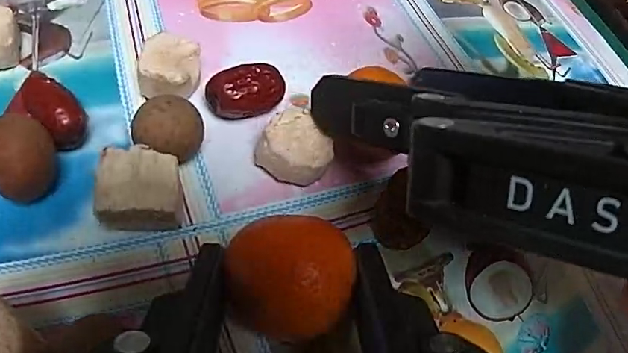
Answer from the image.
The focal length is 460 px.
Where is the brown round fruit at column 15, row 148 relative to the orange at column 289, row 266 in the image, left or right?
Answer:
left
With the gripper camera view in mind, would the orange at column 289, row 266 be narrower than 20 mm? Yes or no?
Answer:
no
Down or up in the picture: which way must the orange at column 289, row 266 go to end up at the brown round fruit at column 15, row 148?
Answer:
up
